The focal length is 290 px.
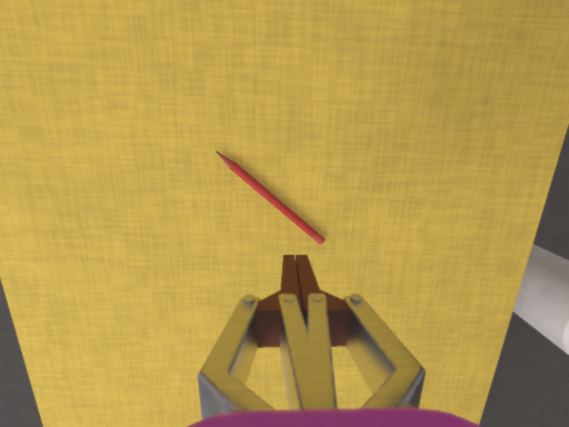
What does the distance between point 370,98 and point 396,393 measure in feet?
0.741

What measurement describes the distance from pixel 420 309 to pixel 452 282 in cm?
4.3

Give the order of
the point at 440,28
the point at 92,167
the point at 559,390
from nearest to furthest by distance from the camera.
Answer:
the point at 440,28 < the point at 92,167 < the point at 559,390

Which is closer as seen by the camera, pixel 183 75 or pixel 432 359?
pixel 183 75

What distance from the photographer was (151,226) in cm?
27.0

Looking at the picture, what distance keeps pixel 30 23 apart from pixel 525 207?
0.452m

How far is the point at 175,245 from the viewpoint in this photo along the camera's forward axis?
0.907 ft

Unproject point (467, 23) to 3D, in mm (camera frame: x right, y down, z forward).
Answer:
(145, -150, 227)

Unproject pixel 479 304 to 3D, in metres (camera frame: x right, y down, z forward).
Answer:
(0.206, 0.096, 0.301)

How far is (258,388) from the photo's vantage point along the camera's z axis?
1.079ft

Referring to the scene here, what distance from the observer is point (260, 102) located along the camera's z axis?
0.241 m

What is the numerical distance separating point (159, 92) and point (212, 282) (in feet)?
0.593

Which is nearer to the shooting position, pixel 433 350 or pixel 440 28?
pixel 440 28

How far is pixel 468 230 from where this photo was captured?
0.277 metres

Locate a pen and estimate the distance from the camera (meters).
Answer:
(272,199), 0.257 meters

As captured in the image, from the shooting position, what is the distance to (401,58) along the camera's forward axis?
0.764 feet

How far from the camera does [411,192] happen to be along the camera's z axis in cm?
26.5

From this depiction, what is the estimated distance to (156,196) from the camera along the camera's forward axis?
0.262 meters
